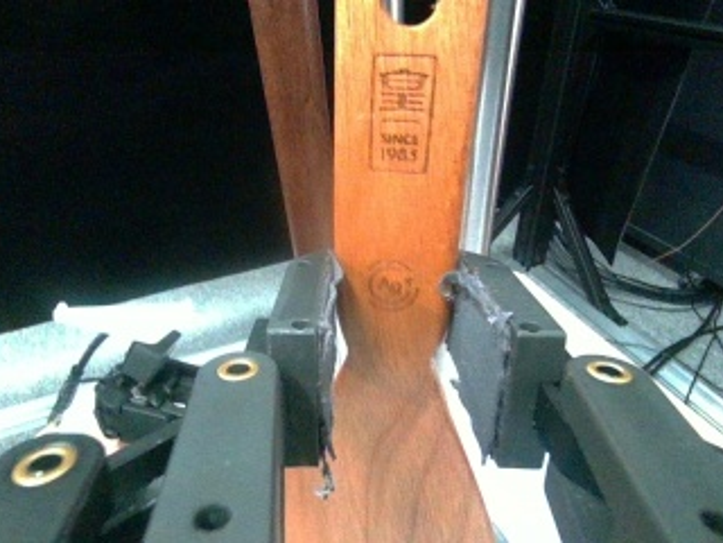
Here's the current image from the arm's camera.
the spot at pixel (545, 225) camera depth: 159.5 centimeters
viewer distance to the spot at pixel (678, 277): 160.4 centimeters
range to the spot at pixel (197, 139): 112.3 centimeters
